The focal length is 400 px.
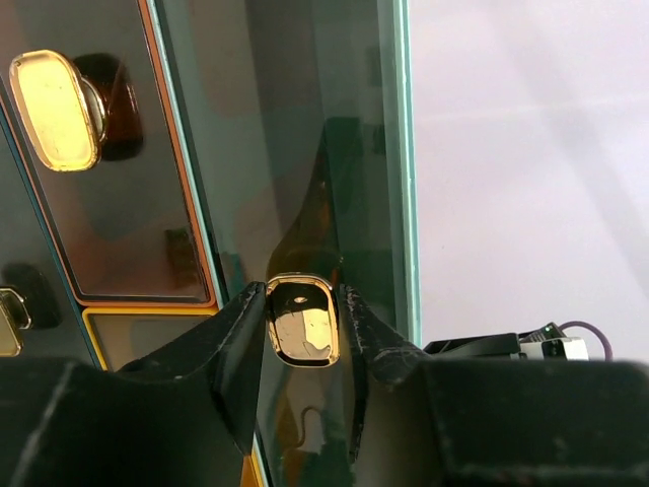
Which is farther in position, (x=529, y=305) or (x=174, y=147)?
(x=529, y=305)

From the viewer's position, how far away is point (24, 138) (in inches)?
6.14

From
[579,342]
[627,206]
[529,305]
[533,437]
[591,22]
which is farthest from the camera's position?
[529,305]

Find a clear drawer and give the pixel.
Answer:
(285, 152)

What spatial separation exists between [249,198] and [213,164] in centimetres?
1.8

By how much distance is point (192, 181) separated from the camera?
14.9 cm

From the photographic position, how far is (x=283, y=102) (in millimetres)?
133

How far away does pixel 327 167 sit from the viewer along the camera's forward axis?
0.139m

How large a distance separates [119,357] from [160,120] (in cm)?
12.0

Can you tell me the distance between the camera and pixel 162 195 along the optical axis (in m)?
0.153

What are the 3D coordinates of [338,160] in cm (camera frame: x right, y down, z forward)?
(0.7, -3.0, 13.8)

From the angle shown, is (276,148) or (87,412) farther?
(276,148)

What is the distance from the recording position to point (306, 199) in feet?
0.474

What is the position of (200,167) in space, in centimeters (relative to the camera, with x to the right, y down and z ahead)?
(-4.3, -3.0, 14.8)

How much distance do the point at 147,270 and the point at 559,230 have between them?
76.9cm

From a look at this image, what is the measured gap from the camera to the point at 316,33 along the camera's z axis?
0.123 metres

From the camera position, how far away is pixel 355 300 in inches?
4.77
